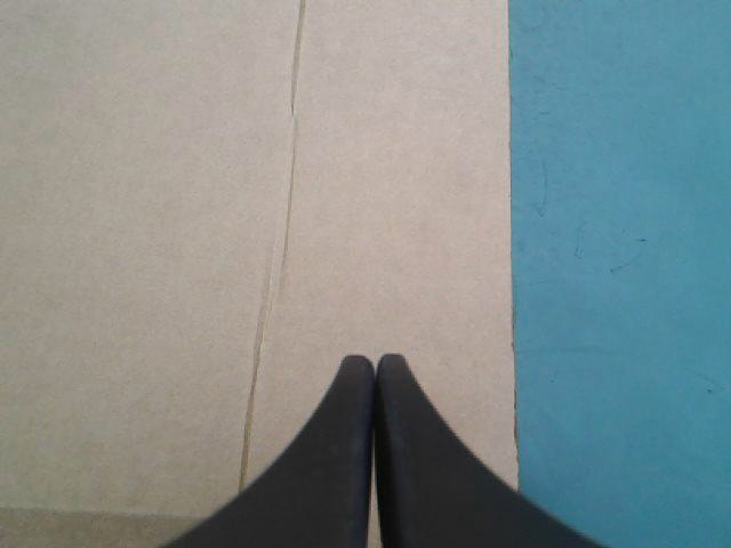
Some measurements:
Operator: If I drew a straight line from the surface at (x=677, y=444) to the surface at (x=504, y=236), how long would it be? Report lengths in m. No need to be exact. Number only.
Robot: 0.10
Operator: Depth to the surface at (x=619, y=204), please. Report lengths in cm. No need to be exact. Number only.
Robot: 25
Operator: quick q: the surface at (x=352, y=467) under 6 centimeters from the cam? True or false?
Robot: false
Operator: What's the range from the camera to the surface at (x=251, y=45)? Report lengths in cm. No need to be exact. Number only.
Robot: 28
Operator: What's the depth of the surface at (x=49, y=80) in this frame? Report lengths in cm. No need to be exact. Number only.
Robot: 27
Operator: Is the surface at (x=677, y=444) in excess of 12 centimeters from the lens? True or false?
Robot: true
